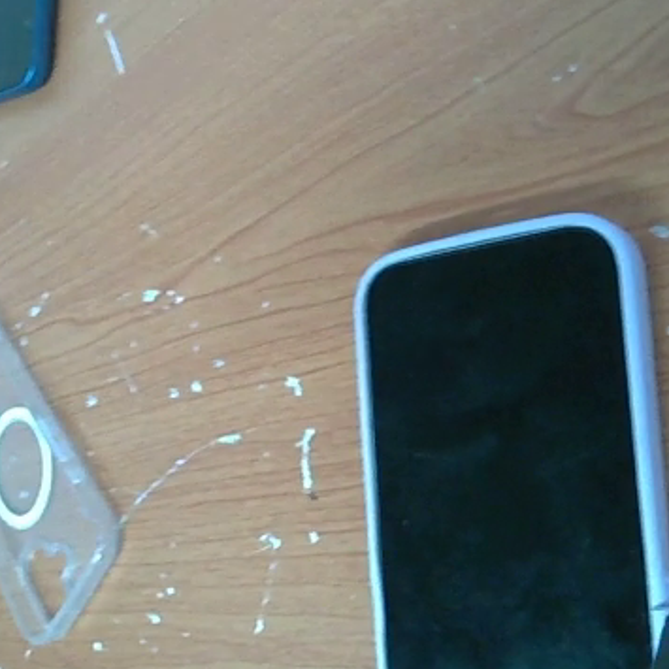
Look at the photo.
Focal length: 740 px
What forward distance along the tool axis separates the fingertips from the phone near column 524, row 596? [m]
=> 0.061
What's the left-right separation from the fingertips to the phone near column 524, row 596? [m]
=> right by 0.054
